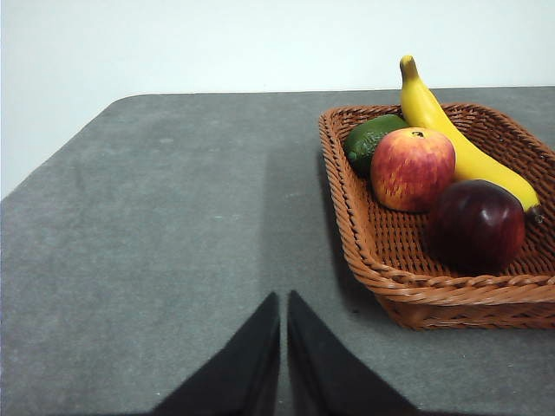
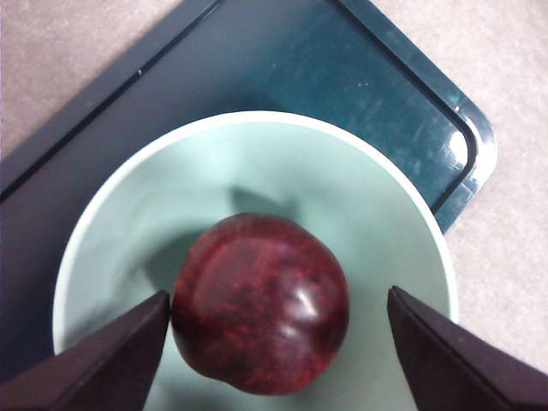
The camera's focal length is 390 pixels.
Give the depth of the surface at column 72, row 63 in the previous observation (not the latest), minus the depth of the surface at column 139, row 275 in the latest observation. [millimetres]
509 millimetres
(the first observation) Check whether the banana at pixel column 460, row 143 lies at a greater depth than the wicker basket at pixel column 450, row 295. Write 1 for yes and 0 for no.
1
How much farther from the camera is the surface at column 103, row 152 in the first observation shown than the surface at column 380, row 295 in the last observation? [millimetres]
334 millimetres
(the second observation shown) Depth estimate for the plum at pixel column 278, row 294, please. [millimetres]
around 111 millimetres
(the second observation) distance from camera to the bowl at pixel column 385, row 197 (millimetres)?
around 137 millimetres
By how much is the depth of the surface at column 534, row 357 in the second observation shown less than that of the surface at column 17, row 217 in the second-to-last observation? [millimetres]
173 millimetres
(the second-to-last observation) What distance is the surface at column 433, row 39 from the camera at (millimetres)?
around 661 millimetres
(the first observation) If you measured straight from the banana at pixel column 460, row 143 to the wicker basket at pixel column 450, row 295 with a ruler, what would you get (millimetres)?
around 213 millimetres
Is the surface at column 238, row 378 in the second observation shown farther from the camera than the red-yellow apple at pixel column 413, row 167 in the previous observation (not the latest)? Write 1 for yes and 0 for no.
0
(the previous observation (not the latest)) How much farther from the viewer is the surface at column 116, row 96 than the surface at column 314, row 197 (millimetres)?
around 297 millimetres
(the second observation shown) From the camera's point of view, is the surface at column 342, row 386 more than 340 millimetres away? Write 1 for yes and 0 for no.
0
